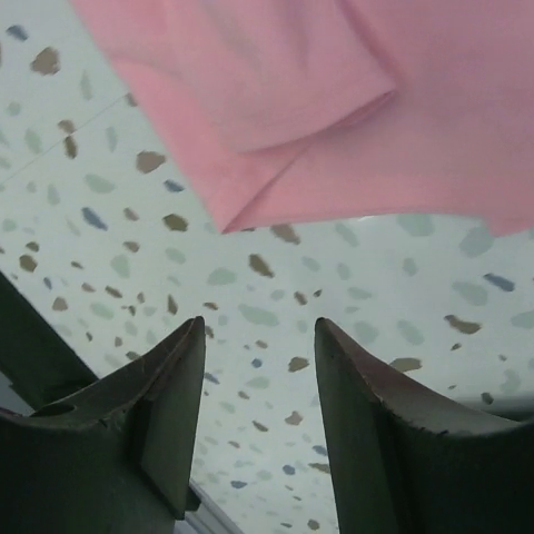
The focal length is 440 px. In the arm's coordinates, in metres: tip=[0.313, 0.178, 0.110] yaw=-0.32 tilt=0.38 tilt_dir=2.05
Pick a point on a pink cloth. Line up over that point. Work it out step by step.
Pink cloth: at (299, 110)
Where the gripper would land: (313, 201)
Offset right in the image ≈ -0.005 m
Offset up in the image ≈ 0.051 m
Image right, in the arm's axes = (cos(yaw), sin(yaw)) = (cos(-0.32), sin(-0.32)) = (0.949, -0.315)
Image up, in the arm's axes = (-sin(yaw), cos(yaw)) = (0.315, 0.949)
Move = offset right * image right + offset up * image up = -0.005 * (0.949, -0.315) + 0.051 * (0.315, 0.949) = (0.011, 0.050) m
Goal = tip + move = (0.313, 0.178) + (0.011, 0.050) = (0.324, 0.228) m
Length of the move = sqrt(0.011^2 + 0.050^2) = 0.051 m
Lined up already (within 0.02 m)? 0.051 >= 0.02, so no
